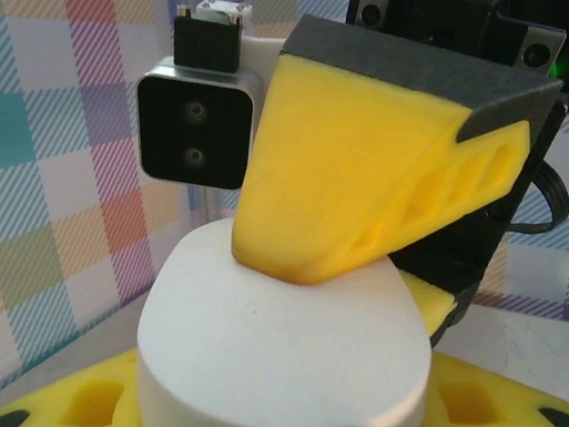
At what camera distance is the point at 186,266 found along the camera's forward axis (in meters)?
0.074

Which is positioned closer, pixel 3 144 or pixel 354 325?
pixel 354 325

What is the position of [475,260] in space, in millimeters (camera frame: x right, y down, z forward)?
(59, 14, 137)

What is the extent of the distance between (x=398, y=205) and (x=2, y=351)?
0.633 metres

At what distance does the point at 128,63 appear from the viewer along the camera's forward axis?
68.4cm

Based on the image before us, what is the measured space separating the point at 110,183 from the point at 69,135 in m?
0.103

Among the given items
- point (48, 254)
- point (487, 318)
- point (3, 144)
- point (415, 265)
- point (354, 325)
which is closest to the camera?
point (354, 325)

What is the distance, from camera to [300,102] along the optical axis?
6.8 cm

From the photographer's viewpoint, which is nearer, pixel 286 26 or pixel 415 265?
pixel 415 265

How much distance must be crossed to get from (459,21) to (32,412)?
0.401 ft

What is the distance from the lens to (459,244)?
136mm

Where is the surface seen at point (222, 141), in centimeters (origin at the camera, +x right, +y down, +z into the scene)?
(-2.2, -2.6, 15.4)

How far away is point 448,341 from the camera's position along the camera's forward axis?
58.7 cm

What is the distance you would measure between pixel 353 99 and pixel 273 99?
1.3 cm

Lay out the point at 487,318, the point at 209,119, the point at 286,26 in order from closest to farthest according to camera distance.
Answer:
1. the point at 209,119
2. the point at 487,318
3. the point at 286,26

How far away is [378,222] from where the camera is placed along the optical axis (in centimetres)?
6.6

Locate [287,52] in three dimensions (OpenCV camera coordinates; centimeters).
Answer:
(0.1, -2.7, 7.2)

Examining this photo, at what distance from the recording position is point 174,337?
0.061 meters

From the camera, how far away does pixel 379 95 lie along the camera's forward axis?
64 mm

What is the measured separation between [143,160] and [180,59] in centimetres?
3.9

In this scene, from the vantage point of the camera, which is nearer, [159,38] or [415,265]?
[415,265]

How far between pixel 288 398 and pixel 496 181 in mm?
60

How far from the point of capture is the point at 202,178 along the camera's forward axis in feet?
0.529
